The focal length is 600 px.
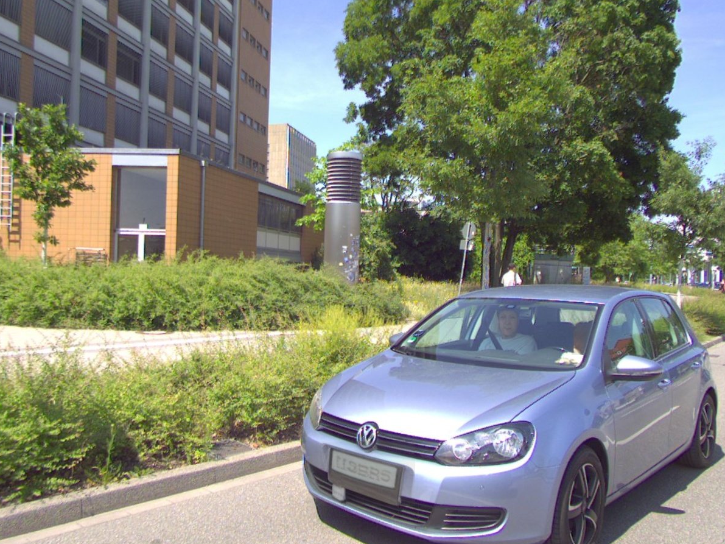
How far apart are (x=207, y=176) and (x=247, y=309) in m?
10.2

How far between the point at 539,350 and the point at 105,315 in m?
9.39

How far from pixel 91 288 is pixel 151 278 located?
4.22ft

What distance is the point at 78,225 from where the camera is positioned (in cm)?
2018

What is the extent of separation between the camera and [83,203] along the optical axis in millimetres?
20165

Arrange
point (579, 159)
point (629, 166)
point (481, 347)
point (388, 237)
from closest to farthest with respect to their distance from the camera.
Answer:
point (481, 347)
point (579, 159)
point (629, 166)
point (388, 237)

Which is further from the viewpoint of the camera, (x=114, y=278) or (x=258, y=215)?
(x=258, y=215)

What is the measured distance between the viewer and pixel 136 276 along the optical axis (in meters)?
12.0

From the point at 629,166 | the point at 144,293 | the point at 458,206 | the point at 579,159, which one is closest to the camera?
the point at 458,206

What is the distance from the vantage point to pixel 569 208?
27.6 meters

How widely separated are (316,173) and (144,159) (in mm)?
5946

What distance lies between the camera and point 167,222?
1983 centimetres

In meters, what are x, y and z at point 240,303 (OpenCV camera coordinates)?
(-2.61, 0.66, 12.67)

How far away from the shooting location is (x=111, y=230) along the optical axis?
20.2 m

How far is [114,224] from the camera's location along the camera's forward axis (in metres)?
20.4

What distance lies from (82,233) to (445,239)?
25061mm

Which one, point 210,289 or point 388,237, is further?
point 388,237

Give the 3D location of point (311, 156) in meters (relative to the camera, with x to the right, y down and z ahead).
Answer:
(-1.78, -3.82, 20.71)

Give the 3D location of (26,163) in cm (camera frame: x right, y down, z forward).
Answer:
(-824, -256, 1397)

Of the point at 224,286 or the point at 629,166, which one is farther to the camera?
the point at 629,166

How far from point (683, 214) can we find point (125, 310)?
1545 cm

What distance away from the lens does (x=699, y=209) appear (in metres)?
18.0

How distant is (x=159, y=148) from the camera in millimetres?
19807
